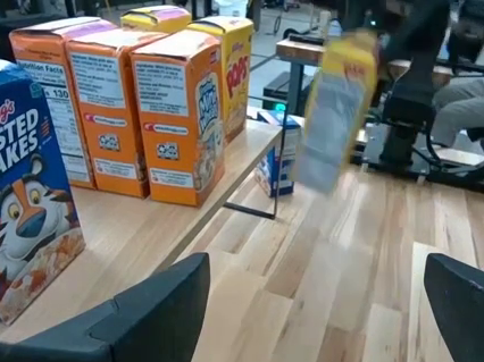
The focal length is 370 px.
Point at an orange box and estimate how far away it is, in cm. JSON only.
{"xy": [100, 50], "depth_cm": 24.5}
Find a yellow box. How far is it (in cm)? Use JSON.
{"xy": [232, 28], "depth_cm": 35.2}
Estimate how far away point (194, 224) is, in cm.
29.4
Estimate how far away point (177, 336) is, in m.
0.083
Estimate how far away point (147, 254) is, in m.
0.259
